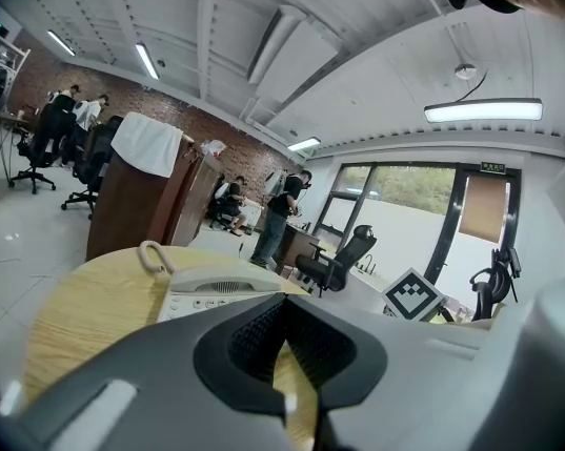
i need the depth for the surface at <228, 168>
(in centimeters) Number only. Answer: 385.3
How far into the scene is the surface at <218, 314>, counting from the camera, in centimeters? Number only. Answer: 7.1
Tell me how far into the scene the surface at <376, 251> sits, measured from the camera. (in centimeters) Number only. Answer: 240.1
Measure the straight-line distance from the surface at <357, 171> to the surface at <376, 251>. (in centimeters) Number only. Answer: 189.2
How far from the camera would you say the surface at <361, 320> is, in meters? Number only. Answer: 0.065
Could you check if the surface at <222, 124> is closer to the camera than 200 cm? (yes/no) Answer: No
